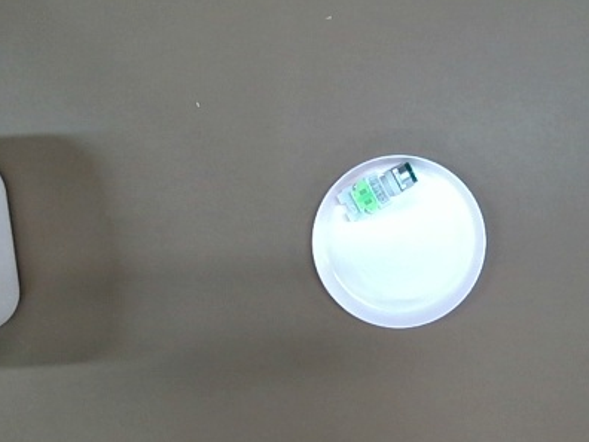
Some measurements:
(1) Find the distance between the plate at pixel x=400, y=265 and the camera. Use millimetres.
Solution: 631mm
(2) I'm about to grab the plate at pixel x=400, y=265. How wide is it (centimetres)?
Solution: 18.4cm
